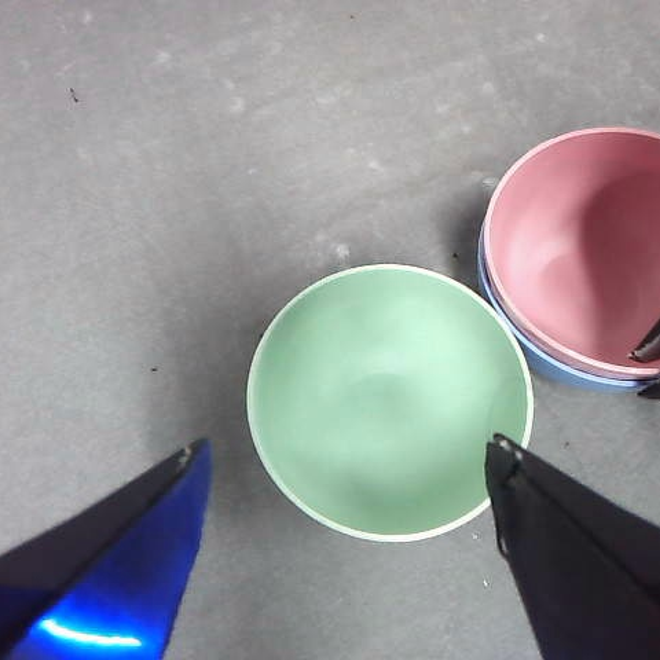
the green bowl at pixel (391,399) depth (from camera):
0.398 metres
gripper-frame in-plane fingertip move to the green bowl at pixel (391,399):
right by 0.026 metres; down by 0.108 metres
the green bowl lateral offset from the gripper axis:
right by 0.026 metres
